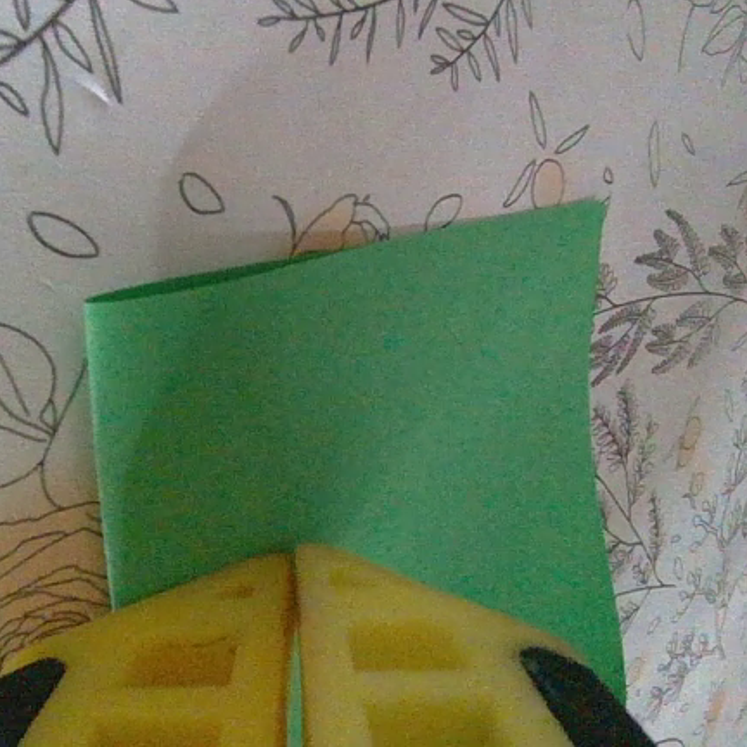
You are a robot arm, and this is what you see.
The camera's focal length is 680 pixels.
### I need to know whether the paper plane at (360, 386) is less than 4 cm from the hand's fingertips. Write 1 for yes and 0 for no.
1

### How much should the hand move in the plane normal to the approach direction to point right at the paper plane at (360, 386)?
right 0.9 cm, then up 2.5 cm

